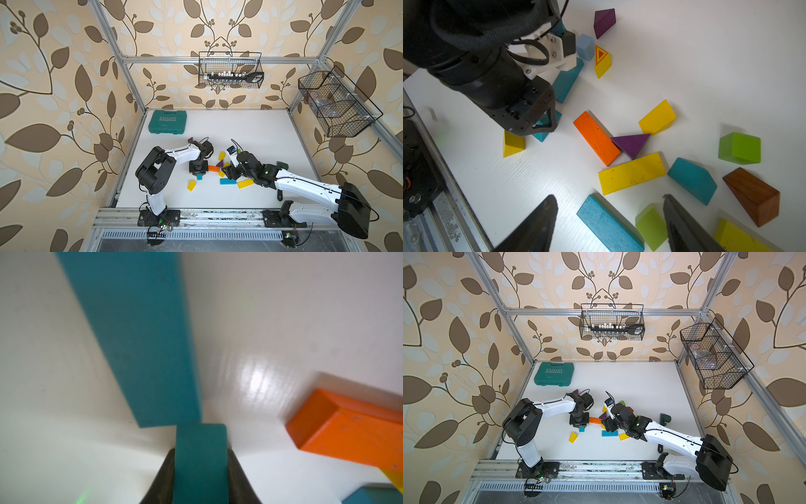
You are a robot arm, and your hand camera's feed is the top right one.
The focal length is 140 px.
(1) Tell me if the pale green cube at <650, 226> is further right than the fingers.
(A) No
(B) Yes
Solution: B
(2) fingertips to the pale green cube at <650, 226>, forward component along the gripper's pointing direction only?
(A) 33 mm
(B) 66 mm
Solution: A
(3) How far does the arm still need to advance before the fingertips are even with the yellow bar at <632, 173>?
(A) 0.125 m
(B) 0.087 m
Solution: B
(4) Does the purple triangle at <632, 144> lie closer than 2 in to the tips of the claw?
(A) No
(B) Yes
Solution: A
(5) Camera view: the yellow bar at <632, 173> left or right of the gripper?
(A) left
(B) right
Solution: B
